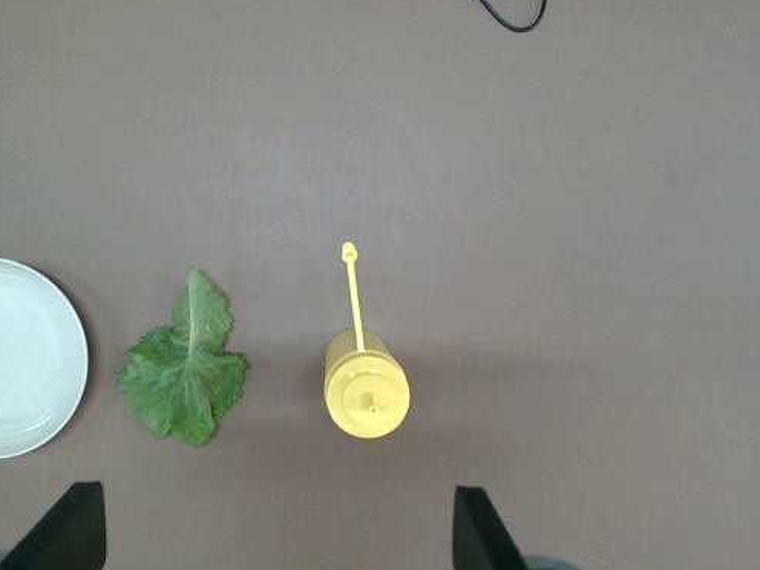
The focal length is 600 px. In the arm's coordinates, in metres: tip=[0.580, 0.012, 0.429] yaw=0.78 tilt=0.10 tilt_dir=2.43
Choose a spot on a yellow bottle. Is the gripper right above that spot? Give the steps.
Yellow bottle: pixel (366, 386)
Where the gripper would land: (313, 338)
Offset right in the picture ≈ 0.041 m
Offset up in the picture ≈ -0.017 m
Picture right, in the arm's axes = (cos(yaw), sin(yaw)) = (cos(0.78), sin(0.78)) = (0.711, 0.703)
Picture up, in the arm's axes = (-sin(yaw), cos(yaw)) = (-0.703, 0.711)
Move = offset right · picture right + offset up · picture up = 0.041 · (0.711, 0.703) + (-0.017) · (-0.703, 0.711) = (0.041, 0.017) m
New position = tip + move = (0.580, 0.012) + (0.041, 0.017) = (0.621, 0.029) m
Length of the move = √(0.041² + 0.017²) = 0.044 m
Lined up (within 0.02 m)? 0.044 ≥ 0.02, so no
